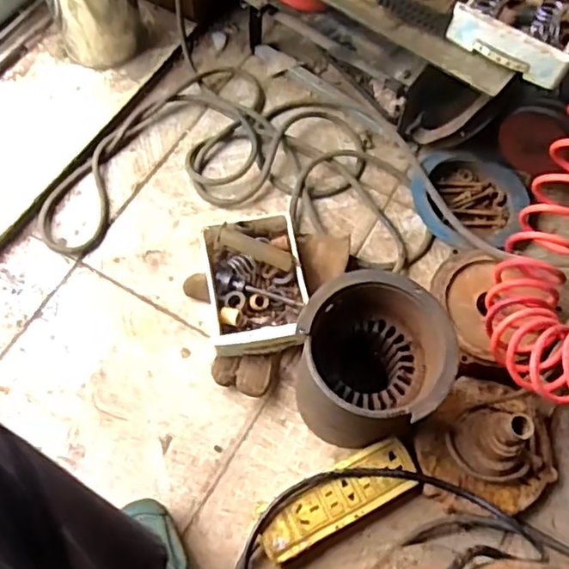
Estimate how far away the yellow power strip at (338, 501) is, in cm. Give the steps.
Opposite edges: (260, 545), (410, 456)
Actual size ≈ 19.6 cm
Size in pixels = √((410 − 260)² + (545 − 456)²) = 174 px
Focal length ≈ 610 px
Distance = focal length × actual size ÷ size in pixels = 610 × 19.6 ÷ 174 = 68.7 cm
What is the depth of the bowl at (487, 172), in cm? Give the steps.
Opposite edges: (412, 200), (530, 200)
Actual size ≈ 16.2 cm
Size in pixels = 530 − 412 = 118 px
Distance = focal length × actual size ÷ size in pixels = 610 × 16.2 ÷ 118 = 83.7 cm
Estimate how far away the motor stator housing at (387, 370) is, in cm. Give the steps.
Opposite edges: (363, 269), (363, 447)
Actual size ≈ 19.0 cm
Size in pixels = 447 − 269 = 178 px
Distance = focal length × actual size ÷ size in pixels = 610 × 19.0 ÷ 178 = 65.1 cm
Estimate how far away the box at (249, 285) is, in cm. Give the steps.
Opposite edges: (256, 219), (256, 355)
Actual size ≈ 17.4 cm
Size in pixels = 355 − 219 = 136 px
Distance = focal length × actual size ÷ size in pixels = 610 × 17.4 ÷ 136 = 78.0 cm
